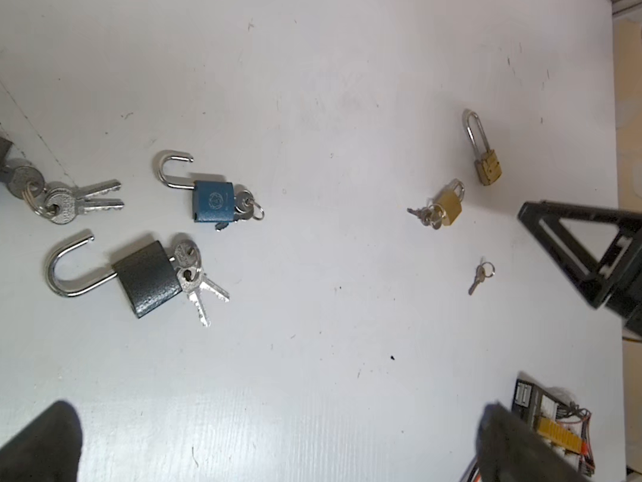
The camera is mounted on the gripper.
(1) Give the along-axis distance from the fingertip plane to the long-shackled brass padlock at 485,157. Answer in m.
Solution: ~0.327 metres
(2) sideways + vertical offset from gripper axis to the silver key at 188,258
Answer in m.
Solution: left: 0.053 metres, down: 0.050 metres
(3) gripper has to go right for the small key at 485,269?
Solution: yes
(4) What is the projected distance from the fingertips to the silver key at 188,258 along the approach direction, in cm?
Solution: ~14.0 centimetres
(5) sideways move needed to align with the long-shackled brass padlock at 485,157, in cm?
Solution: right: 22.0 centimetres
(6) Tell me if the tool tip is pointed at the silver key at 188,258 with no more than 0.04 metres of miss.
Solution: no
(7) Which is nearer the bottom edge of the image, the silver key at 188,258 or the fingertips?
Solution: the fingertips
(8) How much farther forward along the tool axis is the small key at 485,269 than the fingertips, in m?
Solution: ~0.279 metres
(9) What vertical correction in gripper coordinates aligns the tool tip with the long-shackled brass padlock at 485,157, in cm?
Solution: down: 6.2 centimetres
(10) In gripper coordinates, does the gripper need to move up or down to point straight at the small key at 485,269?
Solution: down
